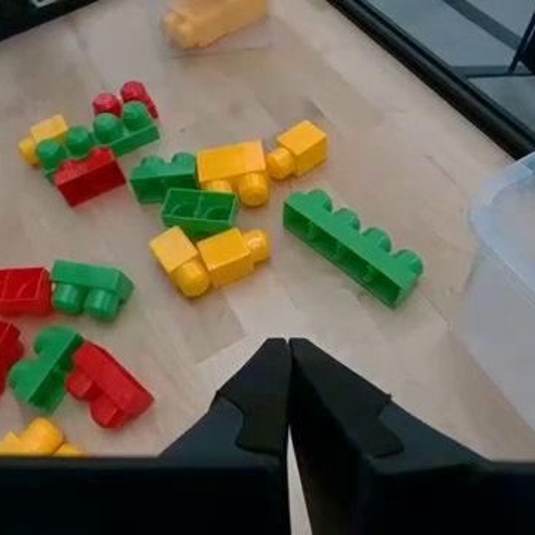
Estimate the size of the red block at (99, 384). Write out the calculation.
Physical size ≈ 6.5 cm
Edge pixels: (73, 358), (133, 418)
Size in the image = sqrt((133 - 73)^2 + (418 - 358)^2) = 85 px
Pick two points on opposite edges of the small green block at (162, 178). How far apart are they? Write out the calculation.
Physical size ≈ 6.4 cm
Edge pixels: (131, 181), (196, 175)
Size in the image = sqrt((196 - 131)^2 + (181 - 175)^2) = 65 px
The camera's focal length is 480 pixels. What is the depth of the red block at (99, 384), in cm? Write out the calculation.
Depth = focal length * physical size / size in the image = 480 * 6.5 / 85 = 36.7 cm
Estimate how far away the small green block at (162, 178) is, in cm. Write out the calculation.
Depth = focal length * physical size / size in the image = 480 * 6.4 / 65 = 47.3 cm
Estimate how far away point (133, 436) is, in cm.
36.2
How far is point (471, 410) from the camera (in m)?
0.34
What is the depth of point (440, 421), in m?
0.34
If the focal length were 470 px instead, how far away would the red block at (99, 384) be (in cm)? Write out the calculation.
Depth = focal length * physical size / size in the image = 470 * 6.5 / 85 = 35.9 cm
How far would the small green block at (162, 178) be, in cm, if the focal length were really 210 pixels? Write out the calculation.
Depth = focal length * physical size / size in the image = 210 * 6.4 / 65 = 20.7 cm
